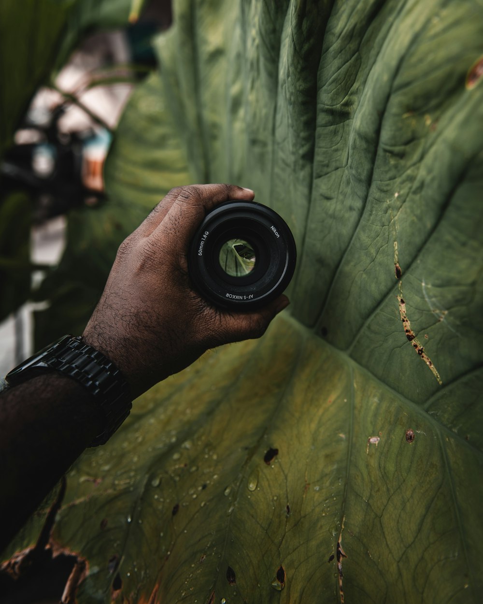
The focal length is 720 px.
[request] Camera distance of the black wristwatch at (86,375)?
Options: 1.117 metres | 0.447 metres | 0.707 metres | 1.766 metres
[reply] 0.447 metres
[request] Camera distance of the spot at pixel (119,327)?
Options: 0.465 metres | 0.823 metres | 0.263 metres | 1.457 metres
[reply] 0.465 metres
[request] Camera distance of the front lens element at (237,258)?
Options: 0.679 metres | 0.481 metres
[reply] 0.481 metres
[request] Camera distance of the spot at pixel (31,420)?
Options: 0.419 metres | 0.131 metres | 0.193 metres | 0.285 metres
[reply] 0.419 metres
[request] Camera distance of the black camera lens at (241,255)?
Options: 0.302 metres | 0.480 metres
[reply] 0.480 metres
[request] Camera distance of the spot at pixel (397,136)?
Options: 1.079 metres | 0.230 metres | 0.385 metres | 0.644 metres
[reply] 0.385 metres
